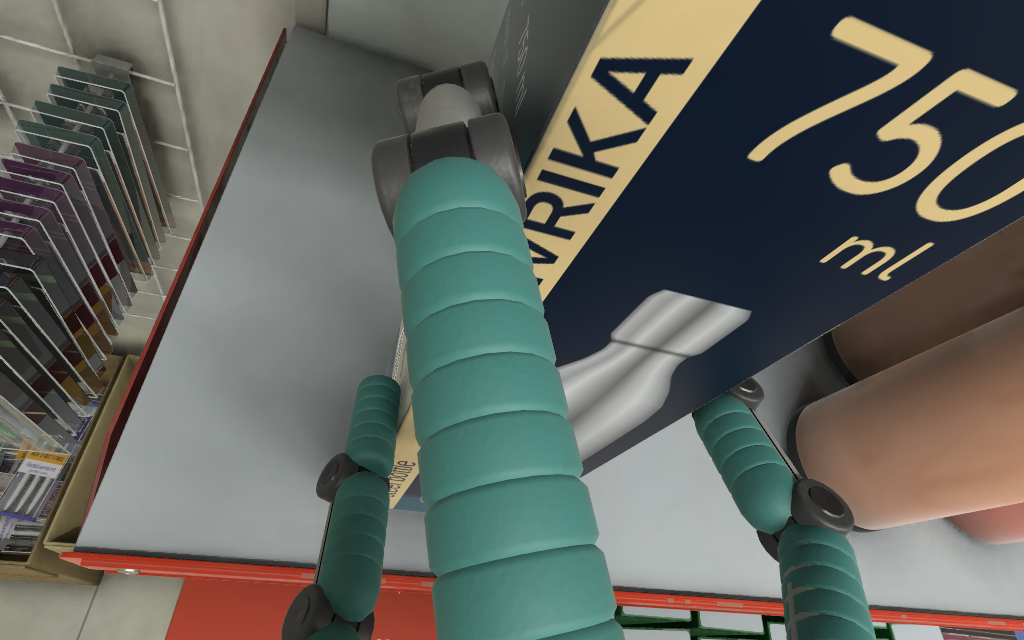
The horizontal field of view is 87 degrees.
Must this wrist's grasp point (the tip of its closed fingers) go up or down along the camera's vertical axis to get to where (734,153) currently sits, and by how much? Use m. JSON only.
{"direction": "up", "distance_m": 0.017}

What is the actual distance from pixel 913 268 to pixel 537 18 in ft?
0.268

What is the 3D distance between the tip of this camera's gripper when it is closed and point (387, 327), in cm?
19.7

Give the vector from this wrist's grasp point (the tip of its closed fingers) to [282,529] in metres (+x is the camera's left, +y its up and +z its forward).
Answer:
(0.116, -0.115, 0.104)

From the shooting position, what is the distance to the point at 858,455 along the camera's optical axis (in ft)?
1.187

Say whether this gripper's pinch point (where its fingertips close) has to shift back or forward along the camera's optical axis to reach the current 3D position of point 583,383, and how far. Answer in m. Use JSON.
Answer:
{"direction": "back", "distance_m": 0.031}

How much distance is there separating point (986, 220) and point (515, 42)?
9.1 centimetres

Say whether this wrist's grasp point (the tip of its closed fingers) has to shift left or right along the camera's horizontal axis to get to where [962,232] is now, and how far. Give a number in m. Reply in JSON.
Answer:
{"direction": "right", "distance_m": 0.077}

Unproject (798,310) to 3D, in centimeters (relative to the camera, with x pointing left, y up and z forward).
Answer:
(-5.9, 0.2, 11.2)

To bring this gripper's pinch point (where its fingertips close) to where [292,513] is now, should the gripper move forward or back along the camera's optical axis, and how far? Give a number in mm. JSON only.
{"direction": "forward", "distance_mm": 109}

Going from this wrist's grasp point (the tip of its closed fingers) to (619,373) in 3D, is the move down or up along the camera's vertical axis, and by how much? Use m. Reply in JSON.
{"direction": "down", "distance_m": 0.021}

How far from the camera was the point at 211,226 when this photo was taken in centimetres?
34.9

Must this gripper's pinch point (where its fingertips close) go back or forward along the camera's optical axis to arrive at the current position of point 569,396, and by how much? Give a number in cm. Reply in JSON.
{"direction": "back", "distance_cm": 2.3}

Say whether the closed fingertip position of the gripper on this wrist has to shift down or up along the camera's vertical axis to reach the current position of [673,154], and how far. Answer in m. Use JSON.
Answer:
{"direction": "up", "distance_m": 0.017}

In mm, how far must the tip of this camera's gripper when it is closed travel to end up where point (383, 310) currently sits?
203

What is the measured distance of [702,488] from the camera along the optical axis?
14.84 inches

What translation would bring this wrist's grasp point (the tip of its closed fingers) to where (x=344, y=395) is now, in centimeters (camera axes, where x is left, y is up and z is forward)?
(9.8, -5.3, 14.8)

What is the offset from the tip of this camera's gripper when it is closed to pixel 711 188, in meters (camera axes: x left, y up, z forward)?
(-0.033, 0.013, -0.092)

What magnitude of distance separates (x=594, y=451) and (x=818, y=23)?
153 millimetres

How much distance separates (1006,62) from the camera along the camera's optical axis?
6.5 cm
